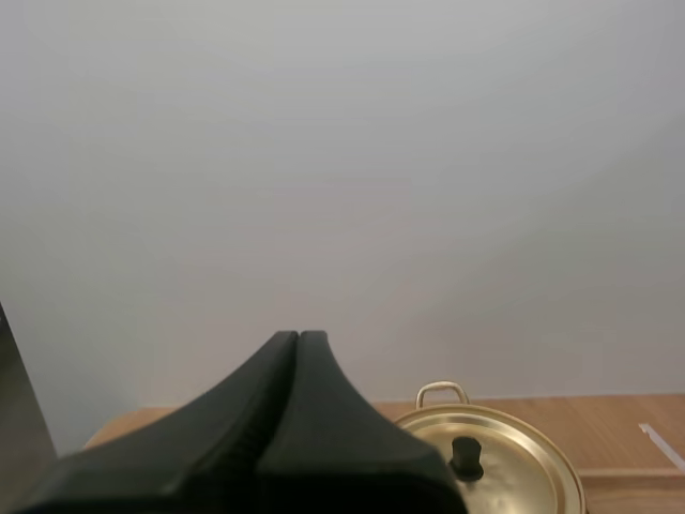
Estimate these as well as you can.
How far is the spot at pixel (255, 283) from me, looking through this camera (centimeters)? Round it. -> 51 cm.
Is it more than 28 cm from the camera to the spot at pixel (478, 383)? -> Yes
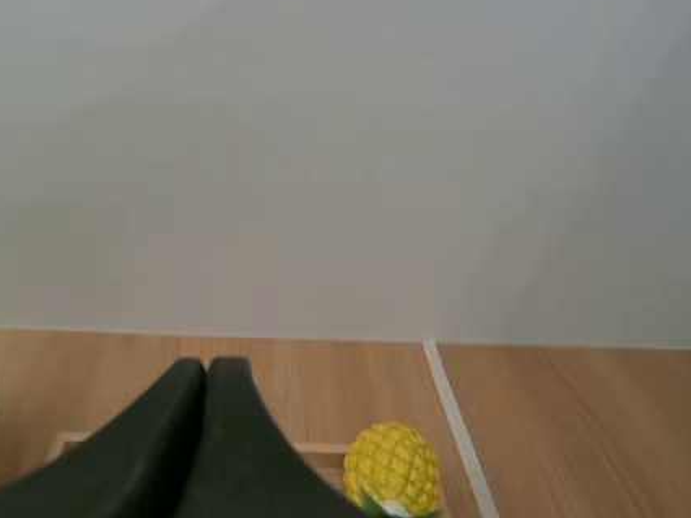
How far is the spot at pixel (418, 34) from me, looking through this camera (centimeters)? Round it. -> 46 cm.
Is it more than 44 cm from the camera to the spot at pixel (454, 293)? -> Yes
